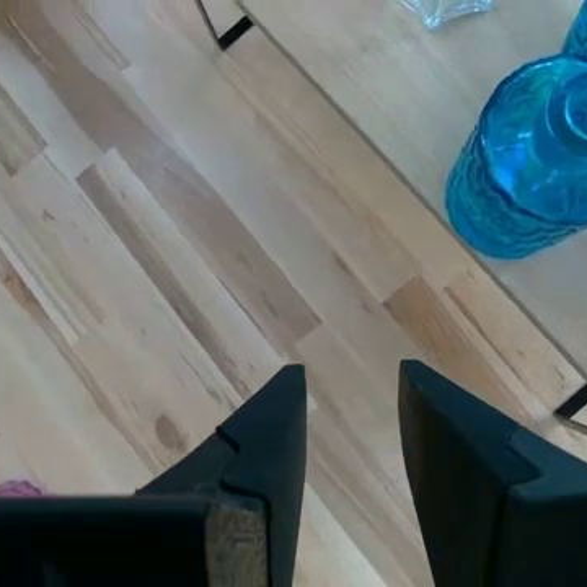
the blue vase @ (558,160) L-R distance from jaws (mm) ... 72 right
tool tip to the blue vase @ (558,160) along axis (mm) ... 80
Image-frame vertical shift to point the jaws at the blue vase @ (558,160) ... up
